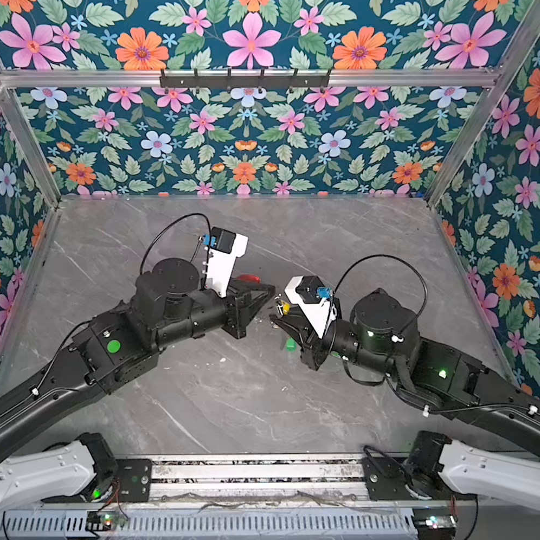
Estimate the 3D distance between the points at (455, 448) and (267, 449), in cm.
33.8
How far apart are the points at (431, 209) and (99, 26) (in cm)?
108.3
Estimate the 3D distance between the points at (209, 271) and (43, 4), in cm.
70.4
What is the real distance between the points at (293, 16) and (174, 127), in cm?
40.4
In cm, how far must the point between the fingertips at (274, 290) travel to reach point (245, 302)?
9.7
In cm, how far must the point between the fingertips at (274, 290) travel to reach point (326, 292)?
9.7
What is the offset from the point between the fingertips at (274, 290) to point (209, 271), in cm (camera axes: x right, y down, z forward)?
-9.9, -3.5, -7.0
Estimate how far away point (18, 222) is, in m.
1.097
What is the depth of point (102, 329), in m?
0.477
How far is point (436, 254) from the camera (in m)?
1.098
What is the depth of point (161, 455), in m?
0.787
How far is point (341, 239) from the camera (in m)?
1.134
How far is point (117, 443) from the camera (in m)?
0.804
